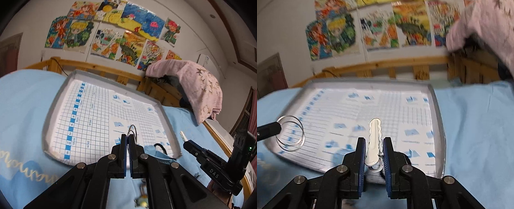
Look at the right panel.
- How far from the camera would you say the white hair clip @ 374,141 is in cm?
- ~12.2 centimetres
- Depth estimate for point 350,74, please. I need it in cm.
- ~113.3 centimetres
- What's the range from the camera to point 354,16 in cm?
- ~94.7 centimetres
